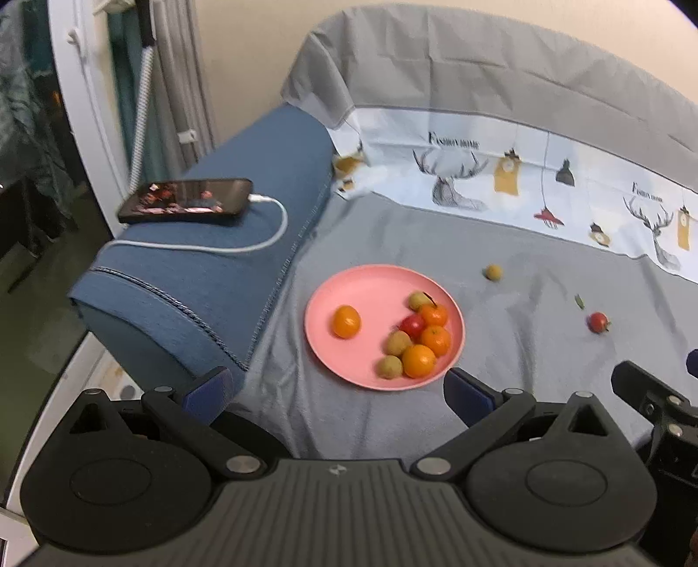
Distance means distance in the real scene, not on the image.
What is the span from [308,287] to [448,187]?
1.358 feet

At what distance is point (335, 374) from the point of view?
358mm

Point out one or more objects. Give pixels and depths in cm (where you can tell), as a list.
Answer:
- blue armrest [210,279]: 29.1 cm
- pink plate [349,301]: 43.9 cm
- phone [186,201]: 32.7 cm
- white cable [244,249]

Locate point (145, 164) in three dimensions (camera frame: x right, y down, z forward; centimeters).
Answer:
(-51.0, -33.2, 69.0)

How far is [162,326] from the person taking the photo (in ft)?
0.79

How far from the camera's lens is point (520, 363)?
1.202 feet

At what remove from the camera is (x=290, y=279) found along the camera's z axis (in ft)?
1.48

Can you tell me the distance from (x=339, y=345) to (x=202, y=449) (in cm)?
32.9

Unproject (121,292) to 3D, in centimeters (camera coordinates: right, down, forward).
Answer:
(-19.5, 0.1, 24.2)

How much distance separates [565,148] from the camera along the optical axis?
23.37 inches

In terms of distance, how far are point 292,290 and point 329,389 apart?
0.485 ft

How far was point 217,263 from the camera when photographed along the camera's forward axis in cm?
30.3

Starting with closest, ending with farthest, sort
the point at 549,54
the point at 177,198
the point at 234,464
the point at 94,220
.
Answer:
the point at 234,464 → the point at 177,198 → the point at 549,54 → the point at 94,220

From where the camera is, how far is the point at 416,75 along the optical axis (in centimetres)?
59.0

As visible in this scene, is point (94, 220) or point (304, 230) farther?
point (94, 220)

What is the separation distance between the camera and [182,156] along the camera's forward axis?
0.76 m

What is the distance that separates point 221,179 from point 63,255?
1.12 metres

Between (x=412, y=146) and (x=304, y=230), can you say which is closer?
(x=304, y=230)
